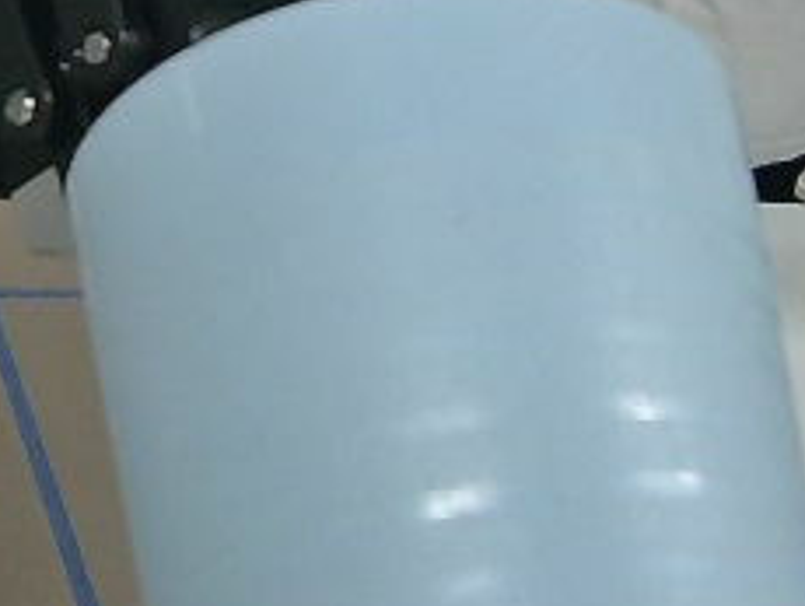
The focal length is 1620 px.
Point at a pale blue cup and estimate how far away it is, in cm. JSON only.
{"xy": [432, 317], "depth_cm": 14.6}
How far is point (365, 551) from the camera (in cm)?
14.2
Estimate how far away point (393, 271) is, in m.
0.147
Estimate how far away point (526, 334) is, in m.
0.145
